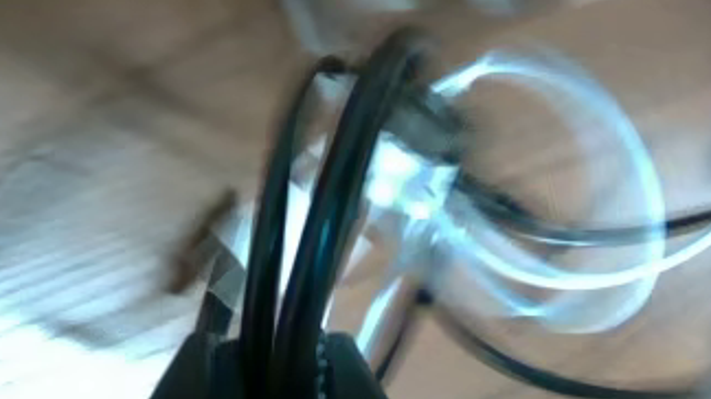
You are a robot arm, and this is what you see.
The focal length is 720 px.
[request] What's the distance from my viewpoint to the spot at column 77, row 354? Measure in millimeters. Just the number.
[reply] 214
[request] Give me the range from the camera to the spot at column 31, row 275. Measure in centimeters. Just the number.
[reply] 20.1
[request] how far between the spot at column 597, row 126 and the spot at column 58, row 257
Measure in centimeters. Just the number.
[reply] 23.4
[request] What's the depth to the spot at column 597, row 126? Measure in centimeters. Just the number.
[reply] 32.6
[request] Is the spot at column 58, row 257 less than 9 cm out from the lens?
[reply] no
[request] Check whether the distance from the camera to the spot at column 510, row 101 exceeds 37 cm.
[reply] no
